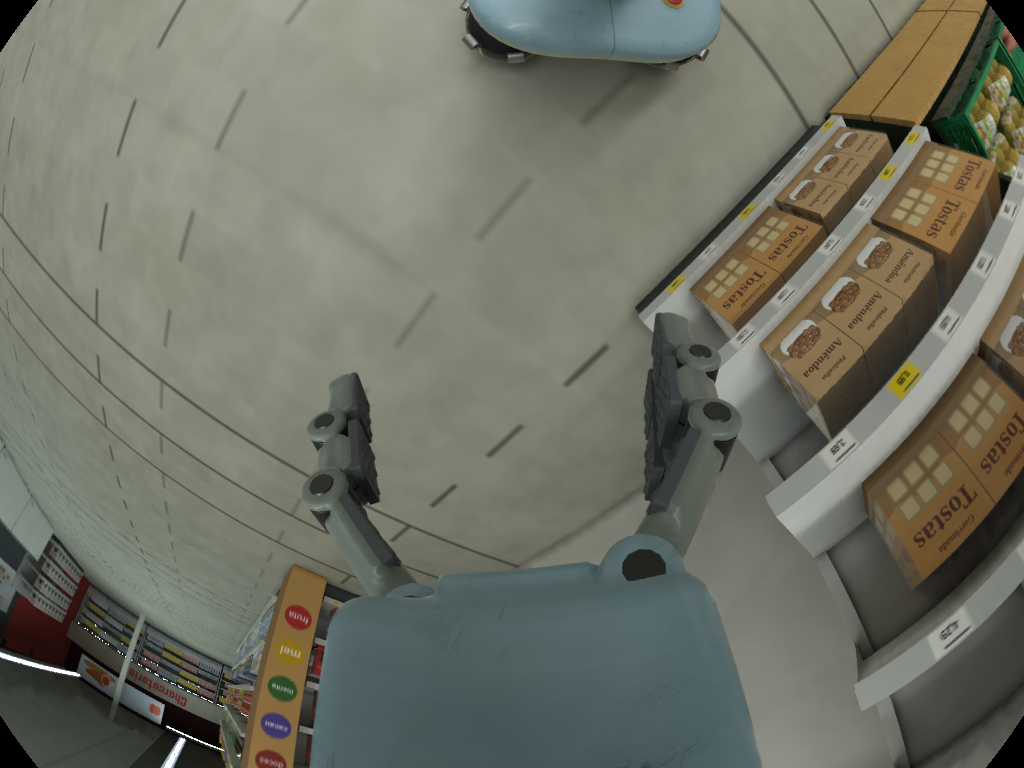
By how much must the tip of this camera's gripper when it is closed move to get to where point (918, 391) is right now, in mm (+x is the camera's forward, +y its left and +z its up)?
(138, -568, -14)

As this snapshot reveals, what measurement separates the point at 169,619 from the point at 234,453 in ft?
26.715

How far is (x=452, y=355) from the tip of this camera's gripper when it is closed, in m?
0.959

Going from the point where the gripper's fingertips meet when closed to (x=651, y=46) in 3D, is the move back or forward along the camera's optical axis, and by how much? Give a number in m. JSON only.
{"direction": "forward", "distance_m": 0.289}

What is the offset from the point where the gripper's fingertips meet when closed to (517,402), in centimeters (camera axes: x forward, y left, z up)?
(105.0, -2.0, -6.4)

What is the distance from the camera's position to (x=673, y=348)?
4.47 inches

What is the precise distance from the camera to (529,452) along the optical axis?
1.329 metres

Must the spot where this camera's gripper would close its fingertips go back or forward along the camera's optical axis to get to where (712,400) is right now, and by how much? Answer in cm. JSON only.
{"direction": "back", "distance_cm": 5.9}

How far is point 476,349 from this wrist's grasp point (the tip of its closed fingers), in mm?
943

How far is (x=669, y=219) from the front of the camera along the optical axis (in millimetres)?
872

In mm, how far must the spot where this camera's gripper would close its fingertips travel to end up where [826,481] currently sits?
501

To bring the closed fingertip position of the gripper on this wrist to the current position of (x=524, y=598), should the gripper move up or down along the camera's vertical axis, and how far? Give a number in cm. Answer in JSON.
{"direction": "down", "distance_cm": 3.8}

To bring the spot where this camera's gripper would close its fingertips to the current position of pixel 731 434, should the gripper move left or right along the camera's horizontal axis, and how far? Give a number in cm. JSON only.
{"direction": "right", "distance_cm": 5.6}

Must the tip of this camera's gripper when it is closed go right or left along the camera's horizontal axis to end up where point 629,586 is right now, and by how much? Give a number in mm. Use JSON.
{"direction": "right", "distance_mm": 21}

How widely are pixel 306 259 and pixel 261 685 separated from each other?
6.953 ft

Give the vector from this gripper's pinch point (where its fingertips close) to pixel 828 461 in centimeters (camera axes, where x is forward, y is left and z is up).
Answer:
(21.3, -42.9, -10.8)

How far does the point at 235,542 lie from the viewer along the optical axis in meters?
1.753

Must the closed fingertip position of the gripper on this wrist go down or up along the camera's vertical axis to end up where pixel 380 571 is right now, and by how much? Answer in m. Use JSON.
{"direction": "down", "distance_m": 0.046}

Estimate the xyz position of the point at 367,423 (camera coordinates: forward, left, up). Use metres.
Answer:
(0.130, 0.054, -0.015)

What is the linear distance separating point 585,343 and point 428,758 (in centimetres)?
109.3
